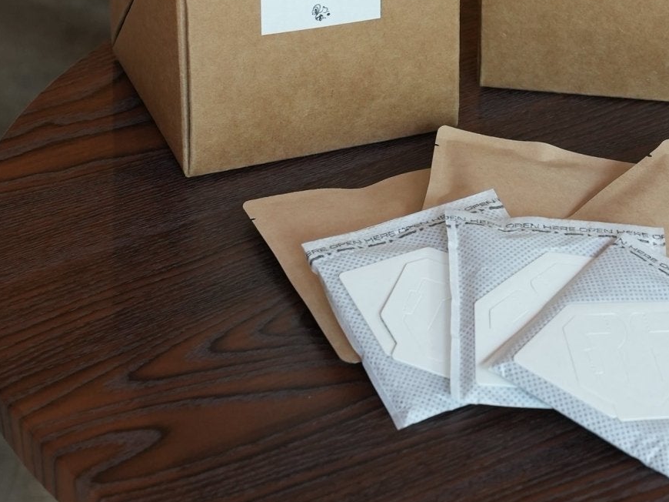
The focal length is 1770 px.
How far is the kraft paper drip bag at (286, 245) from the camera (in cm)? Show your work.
Edge pixels: (345, 188), (345, 361)
Physical span ≈ 7.6 cm
Apparent span = 361 − 188 = 173 px
Distance = focal length × physical span / apparent span = 1770 × 7.6 / 173 = 77.8 cm
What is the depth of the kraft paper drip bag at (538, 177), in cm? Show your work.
Edge pixels: (436, 136), (628, 169)
Physical span ≈ 8.8 cm
Apparent span = √((628 − 436)² + (169 − 136)²) = 195 px
Distance = focal length × physical span / apparent span = 1770 × 8.8 / 195 = 79.9 cm
